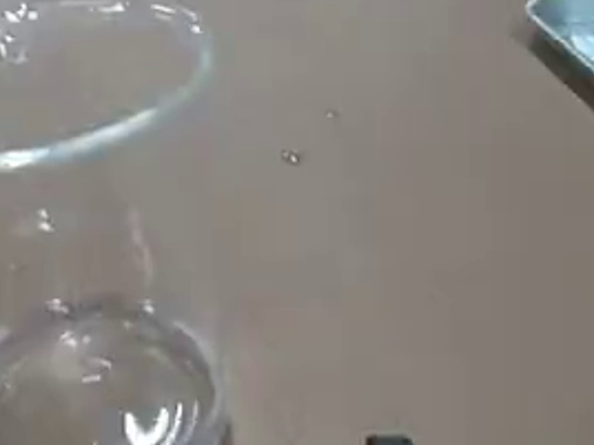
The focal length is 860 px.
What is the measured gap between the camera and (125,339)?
0.772 ft

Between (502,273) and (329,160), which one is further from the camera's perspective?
(329,160)

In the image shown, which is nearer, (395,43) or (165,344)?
(165,344)

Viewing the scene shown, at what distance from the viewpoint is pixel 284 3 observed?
1.491ft

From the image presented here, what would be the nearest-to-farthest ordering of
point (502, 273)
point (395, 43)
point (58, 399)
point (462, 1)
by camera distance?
point (58, 399) < point (502, 273) < point (395, 43) < point (462, 1)

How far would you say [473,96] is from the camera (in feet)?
1.164

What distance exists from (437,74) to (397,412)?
0.194m

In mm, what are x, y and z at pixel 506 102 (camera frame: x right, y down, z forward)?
(81, -47, 348)

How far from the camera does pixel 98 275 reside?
243 mm

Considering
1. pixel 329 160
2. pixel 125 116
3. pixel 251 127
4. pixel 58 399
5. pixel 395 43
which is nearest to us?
pixel 58 399

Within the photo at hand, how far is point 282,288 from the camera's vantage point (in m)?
0.258

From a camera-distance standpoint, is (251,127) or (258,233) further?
(251,127)

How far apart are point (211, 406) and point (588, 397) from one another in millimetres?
90

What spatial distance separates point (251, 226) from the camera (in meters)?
0.284

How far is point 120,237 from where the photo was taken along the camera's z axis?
0.817ft

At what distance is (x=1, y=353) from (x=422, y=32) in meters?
0.264

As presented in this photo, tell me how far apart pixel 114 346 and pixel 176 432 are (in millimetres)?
34

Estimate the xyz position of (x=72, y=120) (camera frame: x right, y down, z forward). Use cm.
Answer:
(-7.3, -3.3, 27.0)

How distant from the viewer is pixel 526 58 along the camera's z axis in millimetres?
383

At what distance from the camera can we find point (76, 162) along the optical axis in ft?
0.728

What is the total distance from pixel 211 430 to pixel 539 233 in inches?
4.84

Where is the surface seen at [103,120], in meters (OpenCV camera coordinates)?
(-0.064, -0.033, 0.276)

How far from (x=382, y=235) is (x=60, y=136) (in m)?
0.105
